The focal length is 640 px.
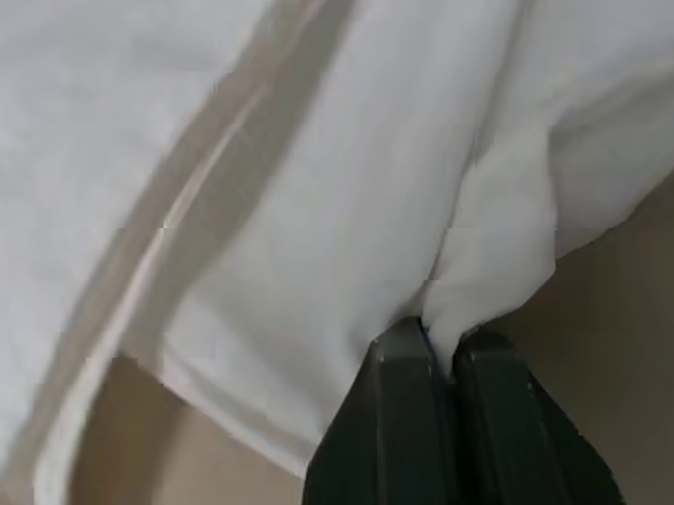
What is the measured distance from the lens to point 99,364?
11.3 centimetres

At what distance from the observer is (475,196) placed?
8.6 cm

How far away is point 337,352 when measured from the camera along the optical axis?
0.10 metres

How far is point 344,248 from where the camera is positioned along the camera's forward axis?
0.10 metres

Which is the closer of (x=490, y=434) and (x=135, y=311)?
(x=490, y=434)

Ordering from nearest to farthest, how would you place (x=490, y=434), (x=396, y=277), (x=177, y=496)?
(x=490, y=434) < (x=396, y=277) < (x=177, y=496)

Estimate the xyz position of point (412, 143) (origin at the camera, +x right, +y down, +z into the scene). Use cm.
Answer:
(1.1, -1.5, 9.1)

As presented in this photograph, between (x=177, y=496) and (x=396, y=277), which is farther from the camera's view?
(x=177, y=496)

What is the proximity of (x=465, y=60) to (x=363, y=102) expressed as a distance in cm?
1.7

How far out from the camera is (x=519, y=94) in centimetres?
8.6

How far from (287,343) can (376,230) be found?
25 mm

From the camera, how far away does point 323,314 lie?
9.8 centimetres

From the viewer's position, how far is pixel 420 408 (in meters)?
0.07

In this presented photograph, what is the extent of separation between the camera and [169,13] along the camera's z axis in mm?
107

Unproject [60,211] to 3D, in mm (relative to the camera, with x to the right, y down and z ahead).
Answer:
(-47, -7, 114)

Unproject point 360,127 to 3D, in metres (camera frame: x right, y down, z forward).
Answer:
(0.004, -0.018, 0.096)

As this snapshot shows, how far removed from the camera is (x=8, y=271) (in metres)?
0.12

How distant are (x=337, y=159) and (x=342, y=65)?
1.4 centimetres

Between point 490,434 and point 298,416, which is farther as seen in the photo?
point 298,416

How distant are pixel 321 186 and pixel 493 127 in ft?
0.09

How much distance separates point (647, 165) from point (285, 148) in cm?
5.3

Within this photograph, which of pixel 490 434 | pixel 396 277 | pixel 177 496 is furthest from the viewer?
pixel 177 496

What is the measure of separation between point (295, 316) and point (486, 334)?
0.03 m
